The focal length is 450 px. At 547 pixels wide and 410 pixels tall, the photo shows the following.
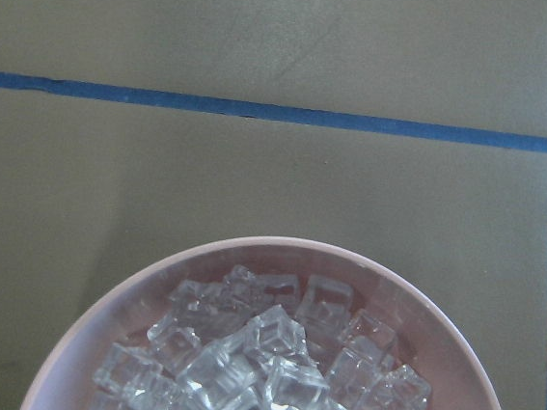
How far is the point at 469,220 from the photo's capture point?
29.1 centimetres

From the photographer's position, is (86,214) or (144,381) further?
(86,214)

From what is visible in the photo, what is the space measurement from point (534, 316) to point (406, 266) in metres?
0.090

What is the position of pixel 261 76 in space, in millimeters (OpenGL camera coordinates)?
(-8, 83, -290)

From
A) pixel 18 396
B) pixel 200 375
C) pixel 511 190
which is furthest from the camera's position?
pixel 511 190

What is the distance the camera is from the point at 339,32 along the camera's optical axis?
0.972 feet

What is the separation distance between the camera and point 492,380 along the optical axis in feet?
0.932

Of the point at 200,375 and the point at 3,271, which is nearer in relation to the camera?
the point at 200,375

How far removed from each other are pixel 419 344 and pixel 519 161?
0.509 feet

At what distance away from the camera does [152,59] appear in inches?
11.28

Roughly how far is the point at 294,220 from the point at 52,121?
16.5 cm

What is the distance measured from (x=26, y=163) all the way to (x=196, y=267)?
0.150 meters

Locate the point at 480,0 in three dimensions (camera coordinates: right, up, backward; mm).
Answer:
(140, 139, -305)

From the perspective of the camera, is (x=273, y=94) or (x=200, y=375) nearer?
(x=200, y=375)

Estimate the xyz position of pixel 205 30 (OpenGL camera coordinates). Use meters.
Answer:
(-0.045, 0.114, -0.290)

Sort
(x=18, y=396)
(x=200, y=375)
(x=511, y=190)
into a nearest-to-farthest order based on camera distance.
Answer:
1. (x=200, y=375)
2. (x=18, y=396)
3. (x=511, y=190)

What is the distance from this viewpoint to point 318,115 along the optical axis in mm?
291

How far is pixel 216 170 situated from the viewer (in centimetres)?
28.3

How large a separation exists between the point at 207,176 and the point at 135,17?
4.47 inches

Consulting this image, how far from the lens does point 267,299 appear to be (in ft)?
0.754

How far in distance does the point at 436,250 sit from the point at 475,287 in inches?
1.35

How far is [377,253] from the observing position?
0.937 ft

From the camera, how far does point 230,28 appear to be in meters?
0.291
